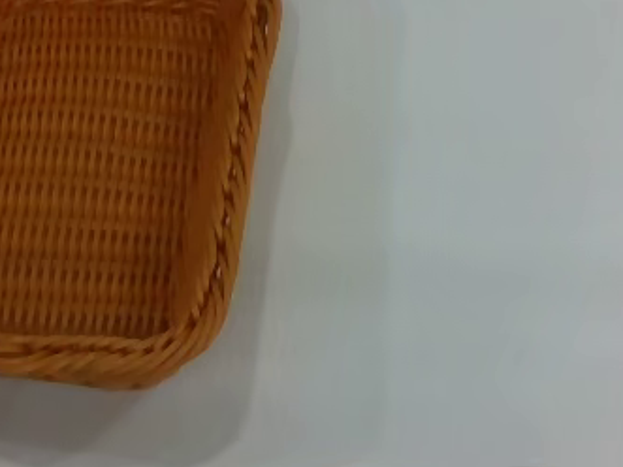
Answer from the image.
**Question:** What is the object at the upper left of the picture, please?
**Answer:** A woven basket

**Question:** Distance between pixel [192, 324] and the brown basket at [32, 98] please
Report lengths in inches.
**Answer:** 8.6 inches.

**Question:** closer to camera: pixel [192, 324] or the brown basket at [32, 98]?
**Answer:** Pixel [192, 324].

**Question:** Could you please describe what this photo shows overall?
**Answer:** An empty orange-brown woven basket with a braided rim sits on a plain, pale grey-white surface, partly cut off by the edges of the picture. The rest of the surface is bare, with a soft shadow beside the basket.

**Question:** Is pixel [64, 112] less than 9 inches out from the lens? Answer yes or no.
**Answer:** No.

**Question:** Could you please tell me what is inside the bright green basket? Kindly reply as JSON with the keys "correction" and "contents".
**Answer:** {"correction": "The basket is orange-brown, not bright green.", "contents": "Nothing is visible in the part of the basket in view."}

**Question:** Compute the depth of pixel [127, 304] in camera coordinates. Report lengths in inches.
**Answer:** 20.4 inches.

